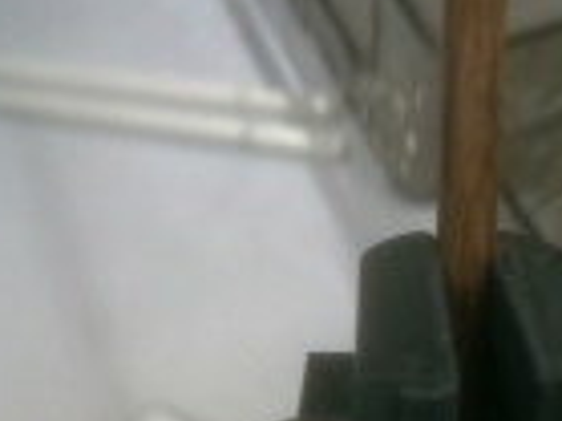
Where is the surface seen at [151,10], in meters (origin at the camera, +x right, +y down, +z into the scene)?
(-0.047, -0.074, 0.336)

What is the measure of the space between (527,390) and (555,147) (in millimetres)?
167

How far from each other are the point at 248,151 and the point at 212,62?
41mm

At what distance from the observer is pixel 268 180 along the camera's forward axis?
297 mm

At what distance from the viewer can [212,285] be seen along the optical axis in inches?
10.87

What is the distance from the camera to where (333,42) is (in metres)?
0.302

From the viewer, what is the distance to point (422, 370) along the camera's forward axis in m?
0.071

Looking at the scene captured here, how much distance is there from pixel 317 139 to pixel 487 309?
22.0cm

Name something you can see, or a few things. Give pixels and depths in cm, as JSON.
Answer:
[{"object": "brown wooden chopstick", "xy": [471, 2], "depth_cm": 8.4}]

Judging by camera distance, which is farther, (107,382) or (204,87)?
(204,87)

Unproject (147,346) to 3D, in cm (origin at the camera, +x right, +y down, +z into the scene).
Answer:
(-3.9, 4.0, 26.5)

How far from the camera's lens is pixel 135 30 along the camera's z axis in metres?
0.331

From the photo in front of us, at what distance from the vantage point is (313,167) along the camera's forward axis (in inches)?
11.81

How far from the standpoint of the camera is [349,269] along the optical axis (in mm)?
280

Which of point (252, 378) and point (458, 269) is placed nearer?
point (458, 269)

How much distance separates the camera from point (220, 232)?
0.939 ft

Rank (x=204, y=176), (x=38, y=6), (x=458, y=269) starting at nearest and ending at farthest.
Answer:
1. (x=458, y=269)
2. (x=204, y=176)
3. (x=38, y=6)

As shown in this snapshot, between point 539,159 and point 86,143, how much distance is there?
15.3 centimetres
